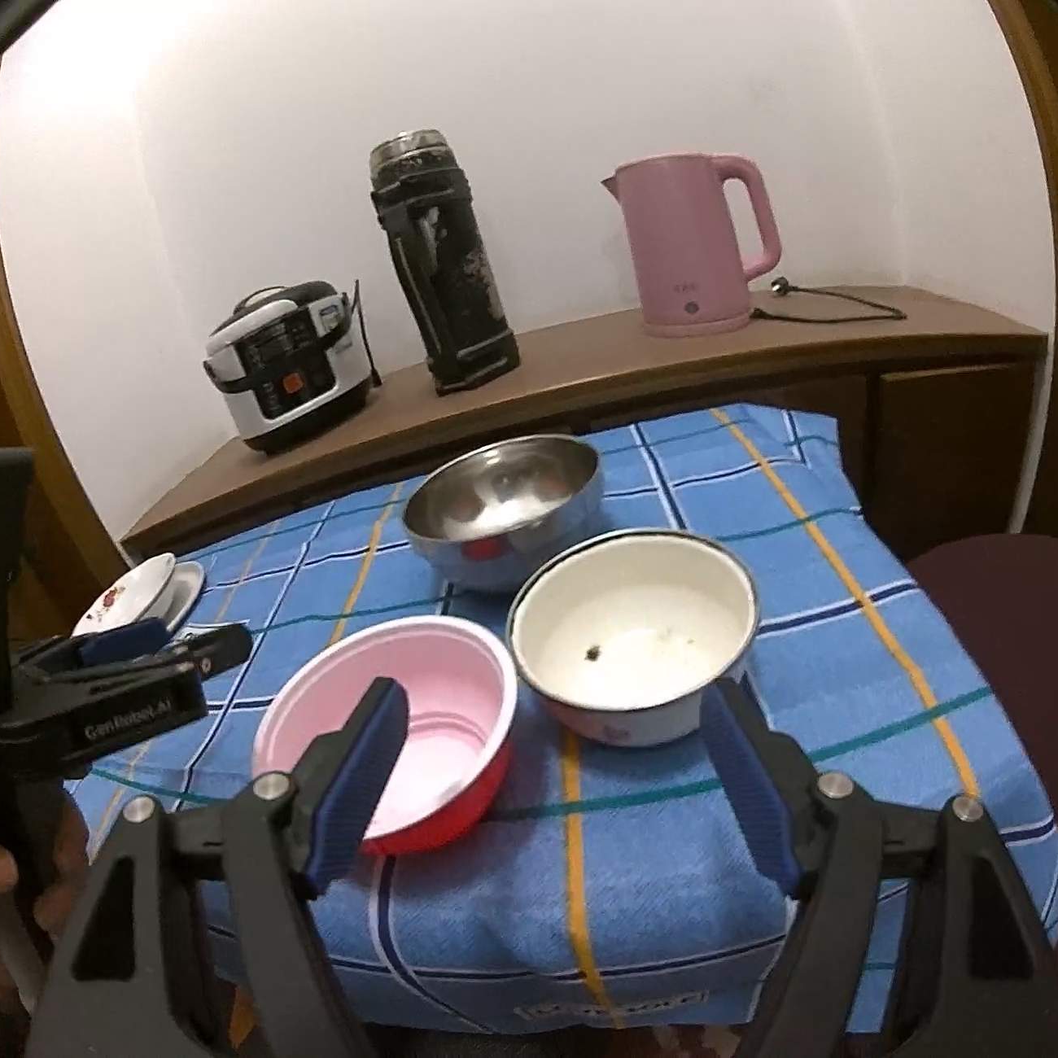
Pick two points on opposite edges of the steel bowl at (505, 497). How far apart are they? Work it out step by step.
Physical size ≈ 11.9 cm
Edges: (424, 558), (599, 459)
Size in the image = √((599 - 424)² + (558 - 459)²) = 201 px
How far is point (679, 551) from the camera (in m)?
0.233
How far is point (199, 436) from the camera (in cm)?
78.7
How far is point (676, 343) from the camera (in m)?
0.528
